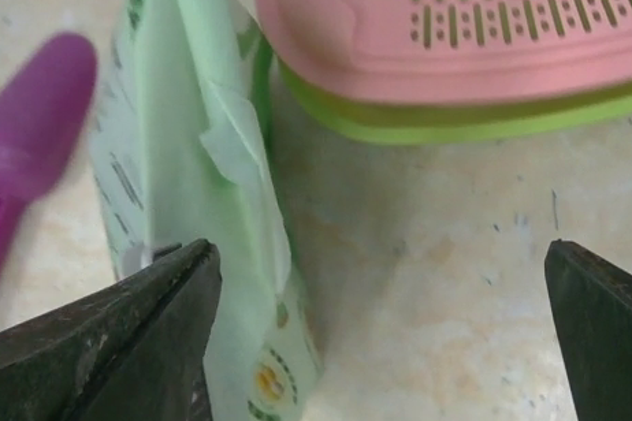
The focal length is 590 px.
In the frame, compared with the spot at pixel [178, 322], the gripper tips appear higher.
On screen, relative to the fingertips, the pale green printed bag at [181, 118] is higher.
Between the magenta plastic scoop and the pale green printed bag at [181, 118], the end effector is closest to the pale green printed bag.
